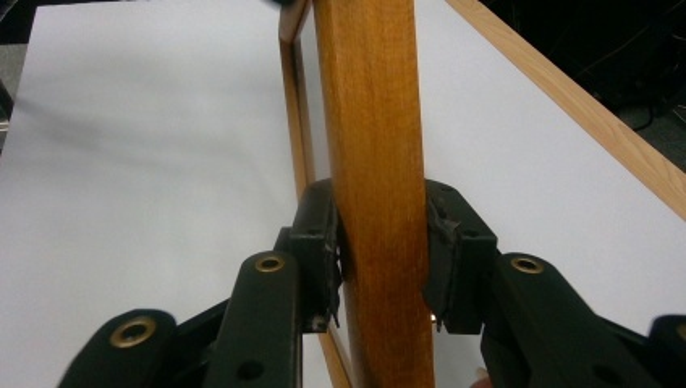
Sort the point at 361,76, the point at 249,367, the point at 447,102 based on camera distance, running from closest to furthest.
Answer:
the point at 249,367 → the point at 361,76 → the point at 447,102

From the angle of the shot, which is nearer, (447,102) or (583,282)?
(583,282)

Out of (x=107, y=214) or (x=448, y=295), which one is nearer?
(x=448, y=295)

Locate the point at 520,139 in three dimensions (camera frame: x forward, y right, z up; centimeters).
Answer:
(33.0, 16.7, 5.1)

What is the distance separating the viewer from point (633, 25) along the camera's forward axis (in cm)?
109.2

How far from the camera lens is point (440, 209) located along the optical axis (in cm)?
8.5

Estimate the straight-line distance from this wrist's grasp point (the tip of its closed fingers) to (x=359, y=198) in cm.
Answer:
3.2

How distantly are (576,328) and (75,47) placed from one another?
0.458 meters

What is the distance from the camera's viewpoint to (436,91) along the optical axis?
14.34 inches

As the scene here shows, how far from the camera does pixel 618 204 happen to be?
0.959 ft

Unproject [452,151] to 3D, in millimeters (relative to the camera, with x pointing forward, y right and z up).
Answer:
(312, 97, 38)

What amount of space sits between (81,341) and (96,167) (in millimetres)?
132

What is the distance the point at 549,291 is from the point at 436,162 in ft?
0.807

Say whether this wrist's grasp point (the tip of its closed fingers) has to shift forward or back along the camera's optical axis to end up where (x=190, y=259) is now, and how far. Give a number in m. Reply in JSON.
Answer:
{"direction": "forward", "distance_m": 0.115}

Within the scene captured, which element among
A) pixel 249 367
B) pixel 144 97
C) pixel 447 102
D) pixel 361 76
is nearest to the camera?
pixel 249 367

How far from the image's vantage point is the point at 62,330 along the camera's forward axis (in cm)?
19.4

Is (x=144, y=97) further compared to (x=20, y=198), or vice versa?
(x=144, y=97)

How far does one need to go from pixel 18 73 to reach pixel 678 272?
0.571 m

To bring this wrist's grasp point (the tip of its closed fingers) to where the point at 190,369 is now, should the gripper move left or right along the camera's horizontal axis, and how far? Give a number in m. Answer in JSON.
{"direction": "left", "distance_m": 0.036}

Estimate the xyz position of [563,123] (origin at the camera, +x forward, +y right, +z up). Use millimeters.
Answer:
(353, 223, 71)

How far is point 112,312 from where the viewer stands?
0.664ft

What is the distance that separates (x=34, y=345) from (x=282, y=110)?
0.235 m

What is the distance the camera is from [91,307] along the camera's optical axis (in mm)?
203

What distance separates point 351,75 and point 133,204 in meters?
0.231

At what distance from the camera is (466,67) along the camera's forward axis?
398mm

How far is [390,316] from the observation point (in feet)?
0.287

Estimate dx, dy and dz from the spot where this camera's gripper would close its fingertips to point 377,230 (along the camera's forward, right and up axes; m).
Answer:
(-0.029, 0.000, -0.002)
